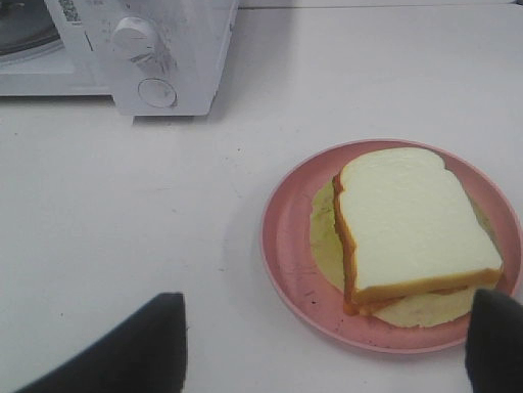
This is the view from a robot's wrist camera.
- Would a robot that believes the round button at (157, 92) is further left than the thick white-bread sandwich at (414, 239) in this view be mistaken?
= no
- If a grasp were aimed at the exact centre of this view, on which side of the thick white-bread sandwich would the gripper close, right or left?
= left
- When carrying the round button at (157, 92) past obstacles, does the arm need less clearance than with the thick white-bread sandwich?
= yes
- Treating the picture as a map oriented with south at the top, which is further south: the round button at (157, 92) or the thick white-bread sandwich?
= the round button
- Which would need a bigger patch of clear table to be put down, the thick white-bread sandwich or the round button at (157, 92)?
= the thick white-bread sandwich
